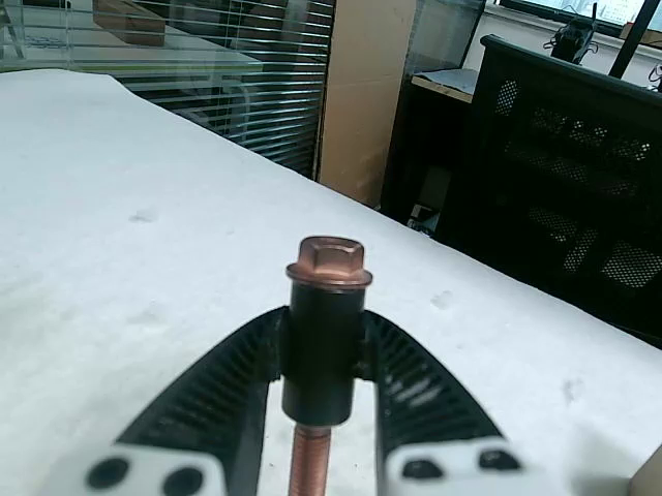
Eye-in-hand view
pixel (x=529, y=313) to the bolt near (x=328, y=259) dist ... 32.3 centimetres
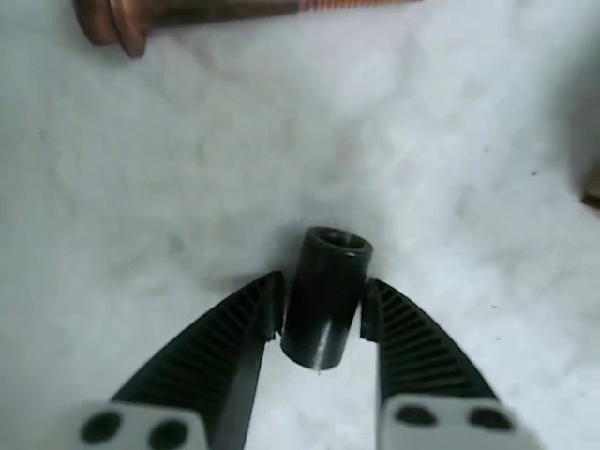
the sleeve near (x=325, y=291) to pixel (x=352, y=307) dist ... 1.1 centimetres
